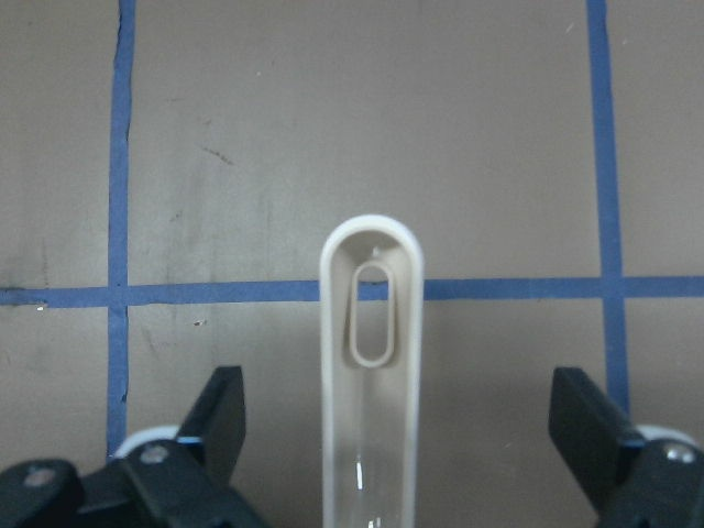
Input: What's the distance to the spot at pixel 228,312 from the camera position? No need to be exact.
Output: 0.25 m
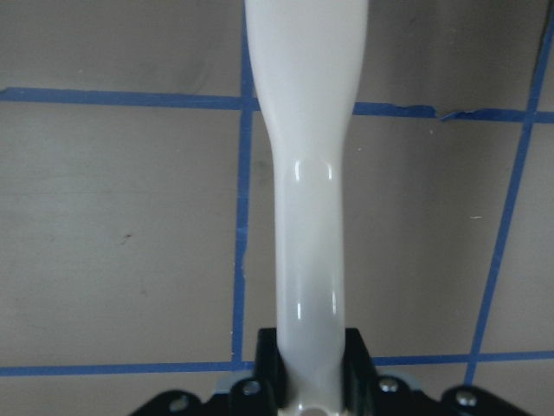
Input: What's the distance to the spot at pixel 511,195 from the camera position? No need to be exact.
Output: 0.36 m
